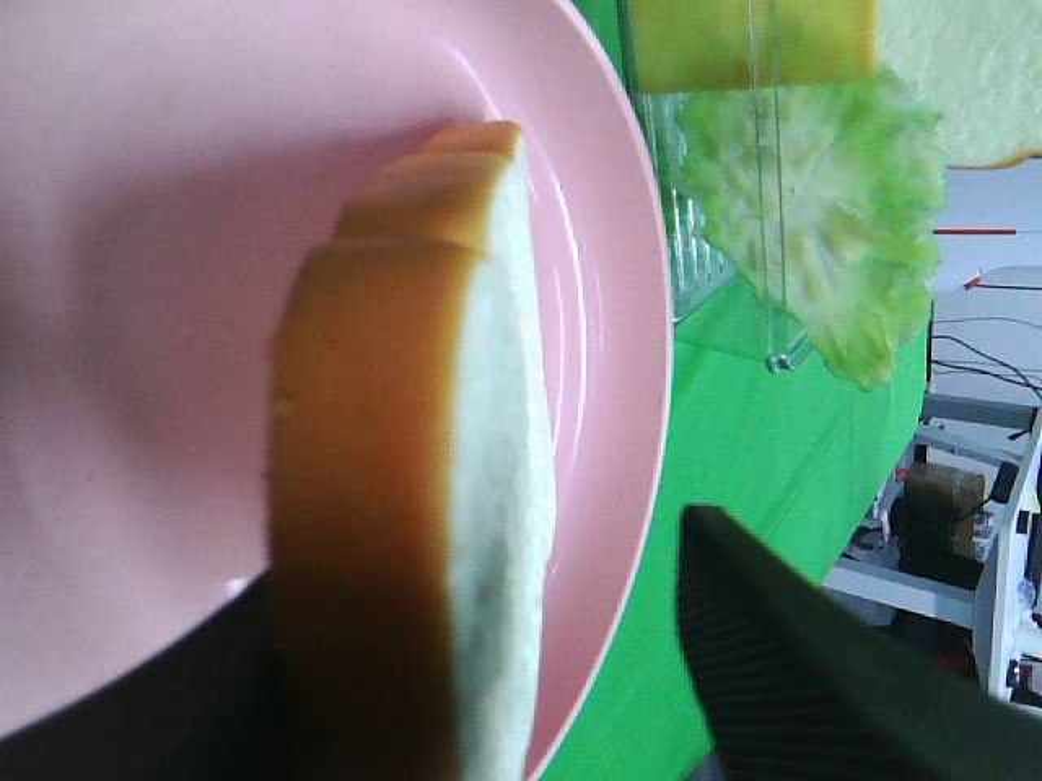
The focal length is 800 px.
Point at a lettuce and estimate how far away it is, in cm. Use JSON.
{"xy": [863, 158], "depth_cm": 21.3}
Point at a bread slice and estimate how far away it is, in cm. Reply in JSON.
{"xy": [967, 56], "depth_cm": 29.4}
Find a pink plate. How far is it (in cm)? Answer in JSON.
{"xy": [186, 139], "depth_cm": 13.8}
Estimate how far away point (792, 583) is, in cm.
9.9
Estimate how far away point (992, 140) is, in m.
0.30
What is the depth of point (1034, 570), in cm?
183.3
